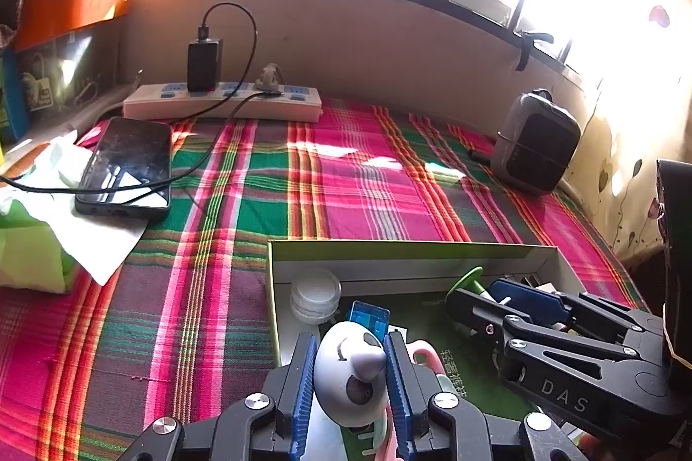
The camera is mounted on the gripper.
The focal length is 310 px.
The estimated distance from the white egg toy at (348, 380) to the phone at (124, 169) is 8.8 inches.
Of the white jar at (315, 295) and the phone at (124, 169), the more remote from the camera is the phone.
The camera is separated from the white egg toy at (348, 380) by 4.2 inches.
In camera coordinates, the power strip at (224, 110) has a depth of 12.3 inches.
